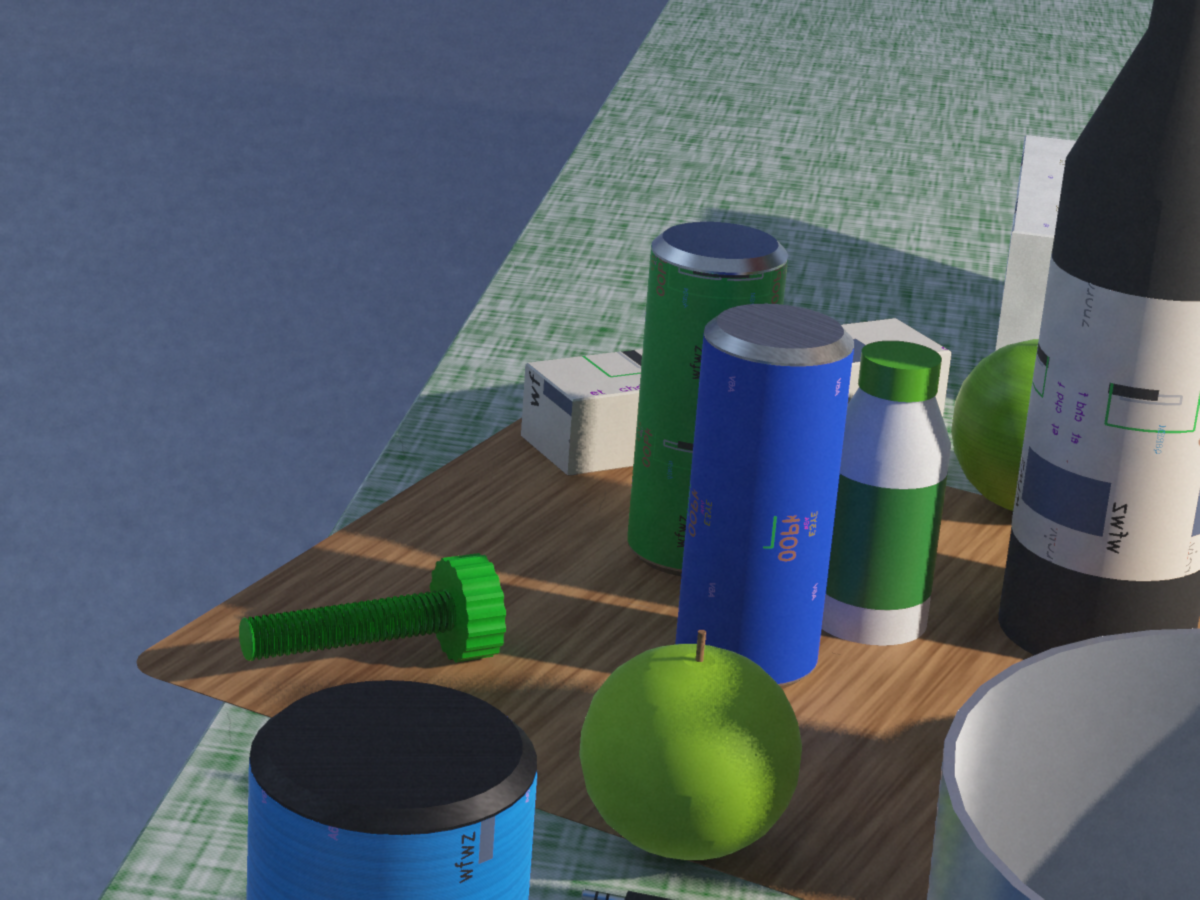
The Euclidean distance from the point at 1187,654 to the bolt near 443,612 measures 29.1cm.
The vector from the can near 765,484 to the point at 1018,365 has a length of 21.4cm.
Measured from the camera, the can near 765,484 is 87.8cm away.
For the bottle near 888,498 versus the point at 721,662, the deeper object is the bottle near 888,498.
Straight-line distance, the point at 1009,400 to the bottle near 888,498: 13.3cm.
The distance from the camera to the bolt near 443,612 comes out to 90.8cm.
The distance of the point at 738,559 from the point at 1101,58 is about 107.7cm.
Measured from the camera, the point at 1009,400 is 104.3cm away.
